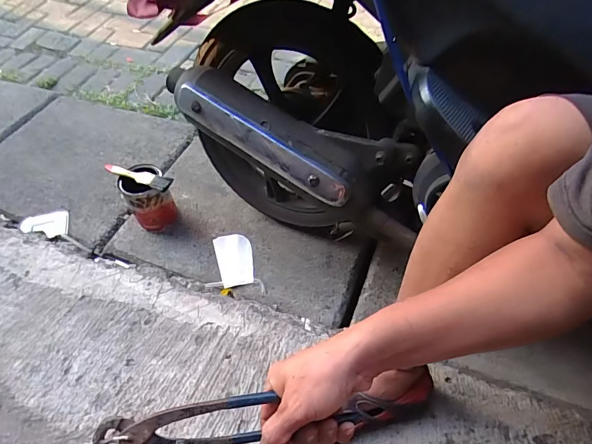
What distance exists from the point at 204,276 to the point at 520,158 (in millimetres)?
675

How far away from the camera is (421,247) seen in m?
0.462

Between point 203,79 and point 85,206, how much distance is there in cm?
58.4

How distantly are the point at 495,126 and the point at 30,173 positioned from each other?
122.0 cm

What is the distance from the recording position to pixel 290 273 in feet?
2.838

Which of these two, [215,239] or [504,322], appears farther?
[215,239]

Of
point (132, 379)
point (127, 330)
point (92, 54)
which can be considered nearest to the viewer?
point (132, 379)

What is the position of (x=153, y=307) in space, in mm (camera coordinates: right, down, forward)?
(-265, 158, 731)

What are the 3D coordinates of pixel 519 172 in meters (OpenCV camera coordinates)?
(0.205, -0.046, 0.361)

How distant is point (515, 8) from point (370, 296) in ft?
1.861

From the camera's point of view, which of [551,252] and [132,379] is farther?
[132,379]

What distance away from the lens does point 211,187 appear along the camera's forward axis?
3.403ft

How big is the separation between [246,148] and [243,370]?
1.172ft

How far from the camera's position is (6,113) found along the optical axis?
134.4 cm

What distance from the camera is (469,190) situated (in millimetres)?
389

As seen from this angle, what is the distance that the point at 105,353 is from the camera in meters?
0.645

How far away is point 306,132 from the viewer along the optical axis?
0.646 m

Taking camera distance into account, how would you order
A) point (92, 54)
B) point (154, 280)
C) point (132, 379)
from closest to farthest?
1. point (132, 379)
2. point (154, 280)
3. point (92, 54)

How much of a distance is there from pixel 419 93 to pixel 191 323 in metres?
0.527

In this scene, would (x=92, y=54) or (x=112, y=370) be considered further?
(x=92, y=54)

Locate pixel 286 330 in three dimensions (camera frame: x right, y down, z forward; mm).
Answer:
(-17, 193, 699)

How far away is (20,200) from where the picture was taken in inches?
42.38

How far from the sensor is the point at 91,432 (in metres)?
0.541
